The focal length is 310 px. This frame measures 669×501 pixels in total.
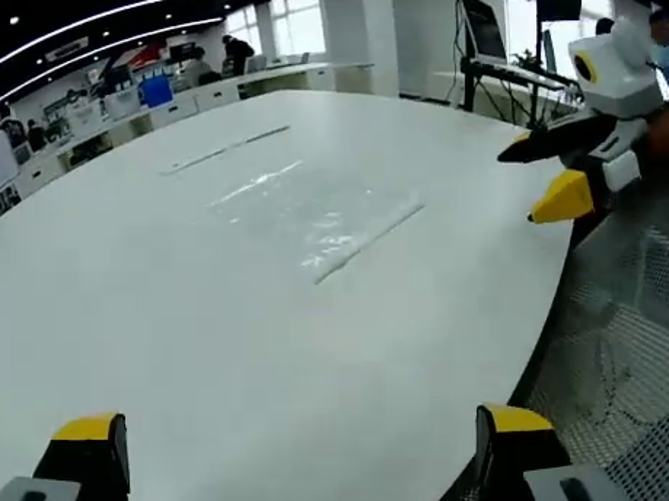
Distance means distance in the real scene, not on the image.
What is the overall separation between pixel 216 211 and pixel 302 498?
32.2 cm

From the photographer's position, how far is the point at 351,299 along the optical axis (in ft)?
0.76

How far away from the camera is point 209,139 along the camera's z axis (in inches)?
26.31

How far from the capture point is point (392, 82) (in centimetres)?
400.7

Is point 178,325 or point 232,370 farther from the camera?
point 178,325

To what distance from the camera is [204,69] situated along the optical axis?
3.44 meters

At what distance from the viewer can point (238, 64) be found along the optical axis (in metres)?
3.48

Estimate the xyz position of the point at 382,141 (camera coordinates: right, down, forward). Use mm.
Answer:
(89, -194, 526)

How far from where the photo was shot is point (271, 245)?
29.1 cm

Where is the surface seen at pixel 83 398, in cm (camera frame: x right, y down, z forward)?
(-18.5, 10.9, 15.3)

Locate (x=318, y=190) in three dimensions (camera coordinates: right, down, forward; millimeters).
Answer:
(-19, -76, 381)

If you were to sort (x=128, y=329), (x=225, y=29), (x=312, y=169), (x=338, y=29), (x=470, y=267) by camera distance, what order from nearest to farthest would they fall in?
(x=128, y=329) < (x=470, y=267) < (x=312, y=169) < (x=338, y=29) < (x=225, y=29)

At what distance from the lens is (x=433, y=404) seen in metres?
0.16

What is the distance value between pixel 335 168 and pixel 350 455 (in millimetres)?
372

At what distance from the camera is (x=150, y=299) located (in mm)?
239

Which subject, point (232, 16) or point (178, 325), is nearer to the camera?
point (178, 325)

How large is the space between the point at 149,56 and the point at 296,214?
750.4cm

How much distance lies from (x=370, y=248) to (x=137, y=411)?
0.759ft

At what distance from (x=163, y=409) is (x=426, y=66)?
503.5cm

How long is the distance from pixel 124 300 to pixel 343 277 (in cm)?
20.4

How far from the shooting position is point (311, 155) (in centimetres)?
49.1

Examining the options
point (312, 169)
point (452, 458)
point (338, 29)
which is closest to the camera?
point (452, 458)

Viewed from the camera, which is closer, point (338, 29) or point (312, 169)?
point (312, 169)
